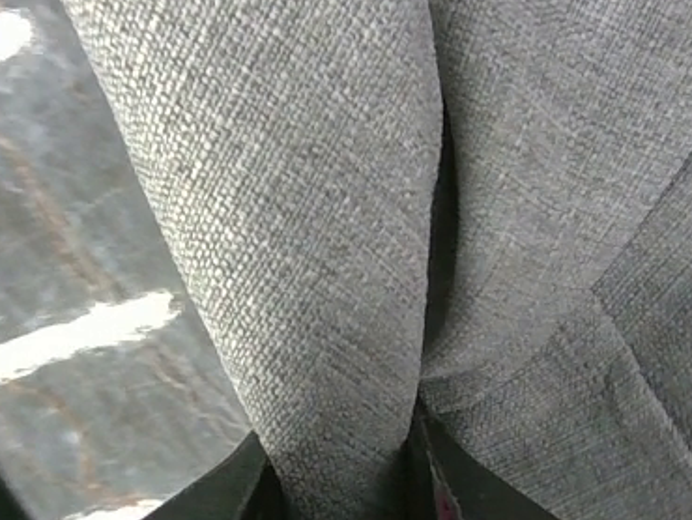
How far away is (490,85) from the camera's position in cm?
11.5

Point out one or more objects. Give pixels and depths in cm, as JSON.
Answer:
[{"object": "napkin", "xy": [608, 92], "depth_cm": 11.5}]

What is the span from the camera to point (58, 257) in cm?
16.4

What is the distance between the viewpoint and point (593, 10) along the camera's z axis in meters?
0.112

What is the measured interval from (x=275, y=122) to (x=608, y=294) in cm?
7.3

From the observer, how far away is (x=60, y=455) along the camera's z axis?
0.188 meters

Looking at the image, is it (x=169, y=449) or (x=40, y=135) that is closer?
(x=40, y=135)

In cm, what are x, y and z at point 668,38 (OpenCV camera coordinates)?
(4.9, -3.3, 11.2)

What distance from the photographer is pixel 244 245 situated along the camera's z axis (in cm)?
9.5

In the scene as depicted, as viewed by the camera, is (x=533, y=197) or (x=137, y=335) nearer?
(x=533, y=197)

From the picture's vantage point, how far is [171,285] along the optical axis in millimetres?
158

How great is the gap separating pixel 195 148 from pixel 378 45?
0.026 meters

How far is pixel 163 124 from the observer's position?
91 mm

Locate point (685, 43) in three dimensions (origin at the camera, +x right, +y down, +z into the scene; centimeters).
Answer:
(5.1, -3.3, 11.2)

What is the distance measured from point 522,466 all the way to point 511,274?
44mm

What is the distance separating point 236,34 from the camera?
0.088 metres

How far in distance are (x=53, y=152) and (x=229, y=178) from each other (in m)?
0.078

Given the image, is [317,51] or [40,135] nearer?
[317,51]
